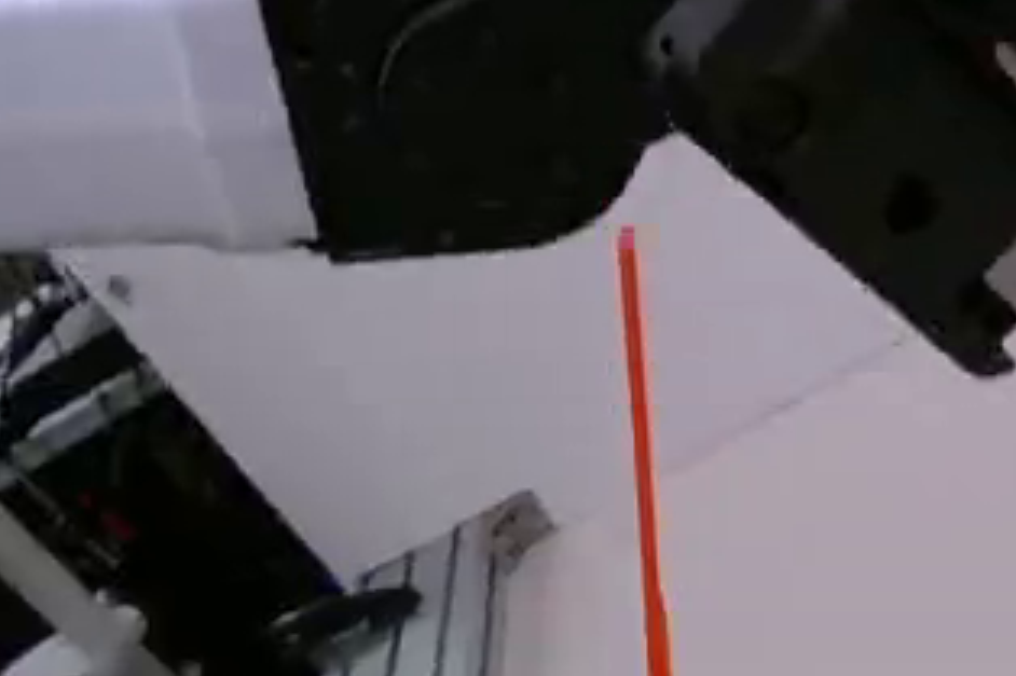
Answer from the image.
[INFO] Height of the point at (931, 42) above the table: 0.352 m
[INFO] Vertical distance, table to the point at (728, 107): 0.358 m
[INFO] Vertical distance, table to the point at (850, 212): 0.338 m
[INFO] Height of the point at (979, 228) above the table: 0.326 m
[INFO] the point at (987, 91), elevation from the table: 0.343 m
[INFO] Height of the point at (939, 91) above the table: 0.346 m
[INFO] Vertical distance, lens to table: 0.393 m
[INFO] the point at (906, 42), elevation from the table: 0.353 m
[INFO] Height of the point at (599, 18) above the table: 0.361 m
